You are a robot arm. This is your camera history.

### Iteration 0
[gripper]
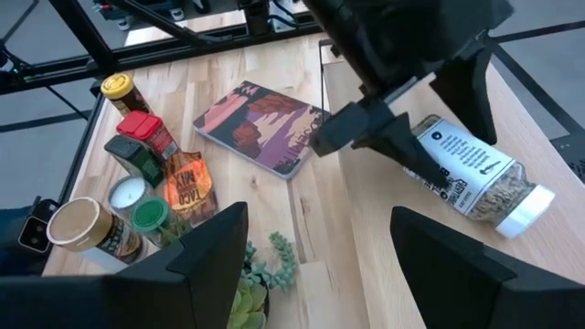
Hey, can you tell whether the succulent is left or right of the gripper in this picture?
Left.
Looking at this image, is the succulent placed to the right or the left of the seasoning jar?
Left.
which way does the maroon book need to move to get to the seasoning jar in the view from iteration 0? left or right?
Right.

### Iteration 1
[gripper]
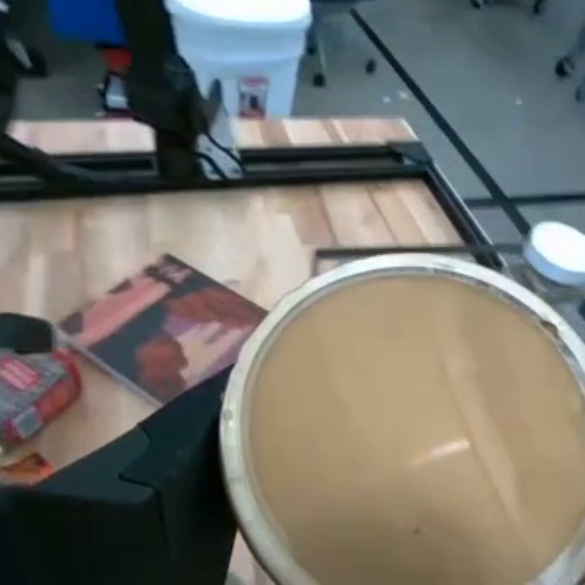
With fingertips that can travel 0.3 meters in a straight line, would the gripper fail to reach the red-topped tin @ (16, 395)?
Yes.
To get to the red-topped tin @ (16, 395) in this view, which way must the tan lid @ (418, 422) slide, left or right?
Left.
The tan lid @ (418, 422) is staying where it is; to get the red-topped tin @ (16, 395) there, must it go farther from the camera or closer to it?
Closer.
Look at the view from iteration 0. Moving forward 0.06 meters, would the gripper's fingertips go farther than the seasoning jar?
No.
